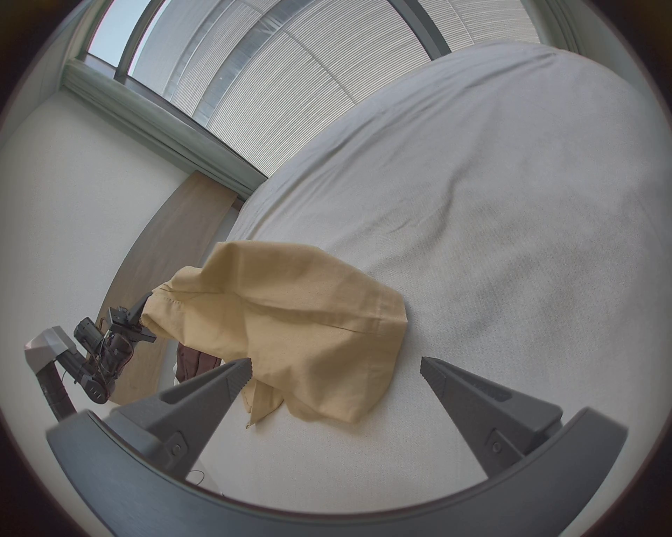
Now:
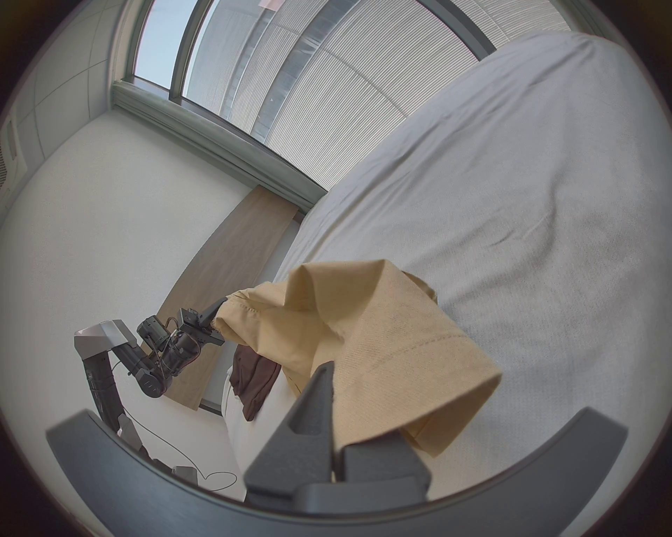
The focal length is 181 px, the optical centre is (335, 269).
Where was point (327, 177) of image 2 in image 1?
[269, 163]
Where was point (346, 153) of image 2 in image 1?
[288, 140]
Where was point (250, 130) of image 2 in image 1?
[193, 111]
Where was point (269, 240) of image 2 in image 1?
[207, 229]
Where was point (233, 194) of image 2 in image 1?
[169, 181]
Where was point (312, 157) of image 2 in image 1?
[254, 142]
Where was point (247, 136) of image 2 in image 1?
[188, 118]
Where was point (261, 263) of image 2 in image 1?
[199, 254]
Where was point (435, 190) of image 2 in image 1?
[355, 182]
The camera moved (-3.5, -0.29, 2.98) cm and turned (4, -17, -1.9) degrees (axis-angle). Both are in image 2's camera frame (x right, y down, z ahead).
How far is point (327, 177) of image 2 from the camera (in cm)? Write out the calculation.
In image 1: (269, 163)
Lens distortion: too large to triangulate
Estimated depth ≈ 129.0 cm
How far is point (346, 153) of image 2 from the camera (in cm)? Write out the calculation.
In image 1: (288, 140)
Lens distortion: too large to triangulate
Estimated depth ≈ 111.4 cm
